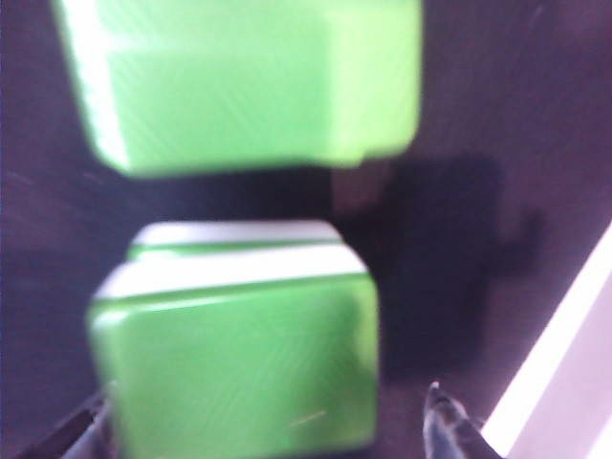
What's the z-distance of pixel <545, 160> from the camera? -> ~11.6 cm
What's the z-distance of pixel <321, 407> from the camera? -> ~7.4 cm
What's the z-distance of pixel <9, 102> from the camera? -> ~9.2 cm
What's the z-distance of pixel <69, 102> from the camera? -> ~9.4 cm
What's the z-distance of pixel <586, 185> from the camera? -> ~12.1 cm
What's the z-distance of pixel <456, 173> from the camera? -> ~11.3 cm
